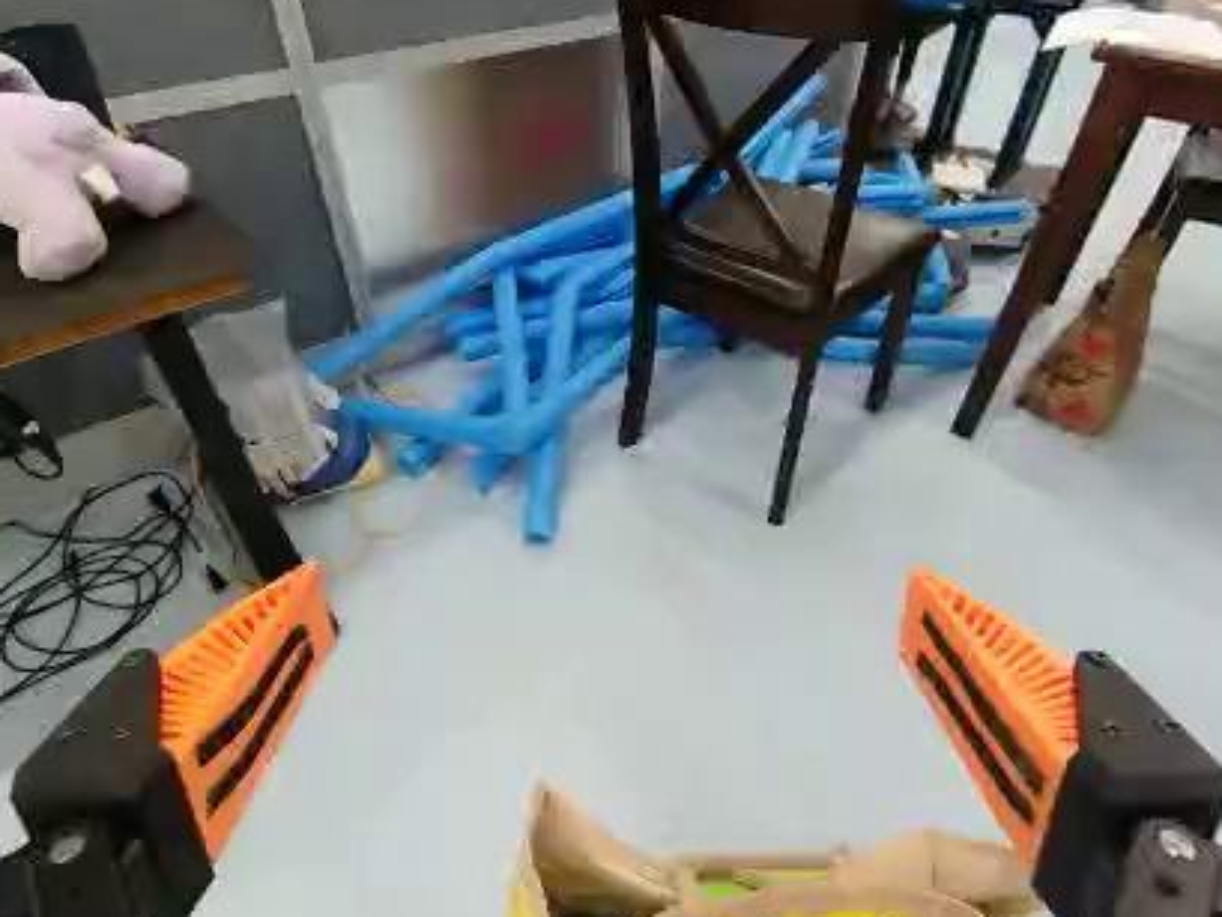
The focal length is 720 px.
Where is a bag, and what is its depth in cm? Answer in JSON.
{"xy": [1083, 377], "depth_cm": 149.3}
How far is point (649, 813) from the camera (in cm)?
95.5
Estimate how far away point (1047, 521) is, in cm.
137.0
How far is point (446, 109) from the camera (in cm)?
148.8
